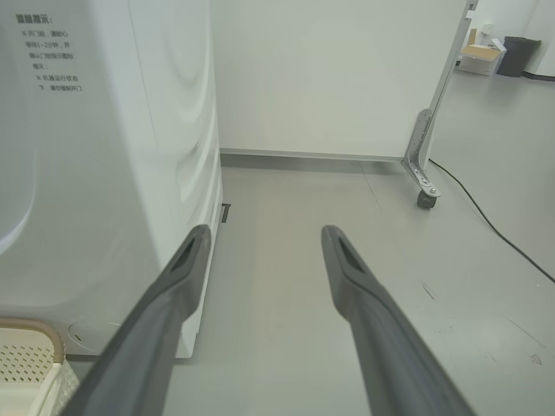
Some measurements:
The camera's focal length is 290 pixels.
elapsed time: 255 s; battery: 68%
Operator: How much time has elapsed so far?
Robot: 255 seconds have elapsed.
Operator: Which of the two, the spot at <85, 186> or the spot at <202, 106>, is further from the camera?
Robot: spot at <202, 106>
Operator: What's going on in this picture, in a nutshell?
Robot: Two grey gripper fingers reach out over a smooth grey floor, with a white appliance on the left and a white board on a wheeled stand ahead.
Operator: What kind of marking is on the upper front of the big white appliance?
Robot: Dark printed Chinese text
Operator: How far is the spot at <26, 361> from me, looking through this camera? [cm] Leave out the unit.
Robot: 33.7
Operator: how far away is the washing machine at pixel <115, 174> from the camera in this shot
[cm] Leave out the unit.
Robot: 20.5
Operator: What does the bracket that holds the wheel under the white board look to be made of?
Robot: It looks like it's made of metal.
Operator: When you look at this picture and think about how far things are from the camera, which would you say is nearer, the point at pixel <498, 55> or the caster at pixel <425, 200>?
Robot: caster
